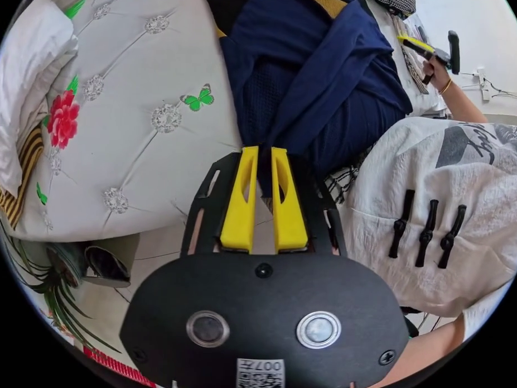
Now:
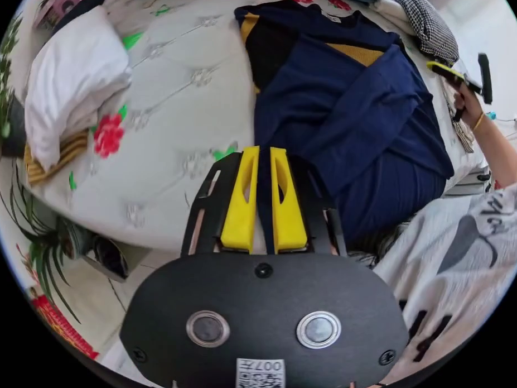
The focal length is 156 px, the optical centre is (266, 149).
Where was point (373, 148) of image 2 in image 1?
[339, 82]
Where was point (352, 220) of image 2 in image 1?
[329, 149]
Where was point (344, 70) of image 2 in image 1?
[306, 11]
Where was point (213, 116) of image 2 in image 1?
[178, 61]
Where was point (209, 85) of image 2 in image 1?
[168, 30]
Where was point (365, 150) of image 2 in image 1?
[332, 83]
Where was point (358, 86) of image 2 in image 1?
[320, 26]
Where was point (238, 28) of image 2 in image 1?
out of view
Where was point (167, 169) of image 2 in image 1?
[136, 131]
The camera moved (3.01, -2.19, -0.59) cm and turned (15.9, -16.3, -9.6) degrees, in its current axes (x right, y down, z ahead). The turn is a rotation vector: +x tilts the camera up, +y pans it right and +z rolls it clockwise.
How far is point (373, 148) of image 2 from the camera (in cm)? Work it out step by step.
Same point in image 1: (339, 82)
Lens distortion: too large to triangulate
Depth by eye ≈ 21.3 cm
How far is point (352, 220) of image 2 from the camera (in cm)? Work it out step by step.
Same point in image 1: (329, 149)
Lens distortion: too large to triangulate
Depth by eye ≈ 19.5 cm
